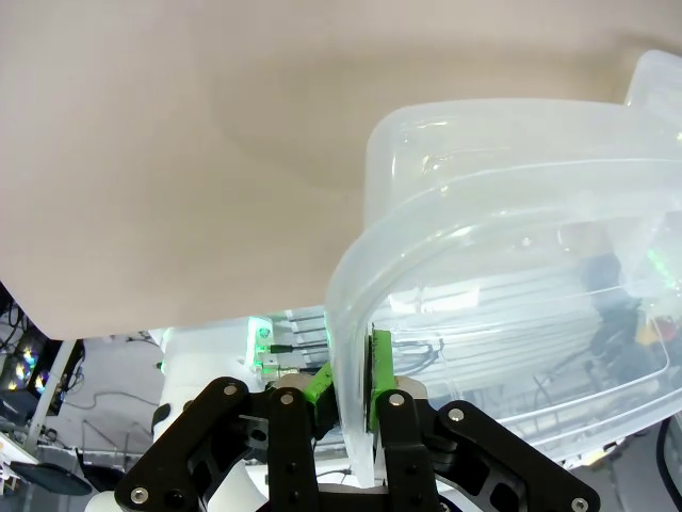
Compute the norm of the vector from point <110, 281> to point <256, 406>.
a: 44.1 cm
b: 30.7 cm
b

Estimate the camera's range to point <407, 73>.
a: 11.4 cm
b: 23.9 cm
b

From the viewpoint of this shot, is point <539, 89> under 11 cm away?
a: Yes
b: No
b

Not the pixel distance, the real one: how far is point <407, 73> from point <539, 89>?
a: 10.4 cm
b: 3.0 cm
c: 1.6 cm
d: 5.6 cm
a

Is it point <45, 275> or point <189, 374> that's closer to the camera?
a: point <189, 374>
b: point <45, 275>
b

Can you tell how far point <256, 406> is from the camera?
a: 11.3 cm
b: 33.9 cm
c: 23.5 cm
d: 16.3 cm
a

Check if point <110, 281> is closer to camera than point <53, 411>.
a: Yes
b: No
a

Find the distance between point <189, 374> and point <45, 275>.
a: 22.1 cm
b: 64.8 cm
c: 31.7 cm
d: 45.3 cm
a

